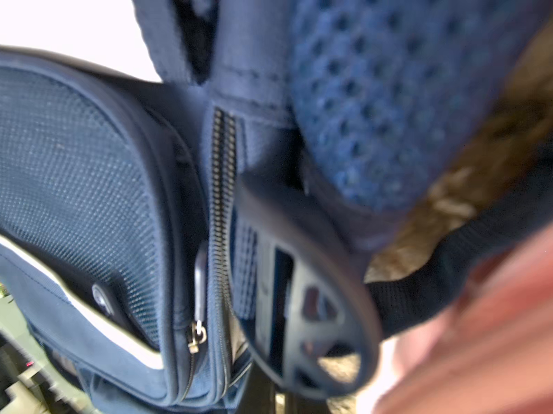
**Pixel (156,168) closer than 50 millimetres to the lens?**
No.

**Of the two, pixel (272,358) and pixel (7,200), which is closest to the camera?**
Comparing pixel (272,358) with pixel (7,200), the nearer to the camera is pixel (272,358).

**Along the viewing direction, how far away is pixel (149,247)?**
The depth of pixel (149,247) is 79 millimetres.

**How far is pixel (91,104) from me, looking through this camera?**
Pixel (91,104) has a depth from the camera of 68 millimetres.

**How far is pixel (41,163) from me, looking through this camera?**
The depth at pixel (41,163) is 85 millimetres.

**From the camera, how far is pixel (49,326)?**
Along the camera's viewing axis, pixel (49,326) is 143 millimetres out.

**Tell me how far it is between pixel (7,200) and pixel (41,163).**
The actual distance between pixel (7,200) and pixel (41,163) is close to 45 millimetres.

**How much is the distance from pixel (272,358) to pixel (156,168)?**
The 3D distance between pixel (272,358) and pixel (156,168) comes to 60 millimetres.

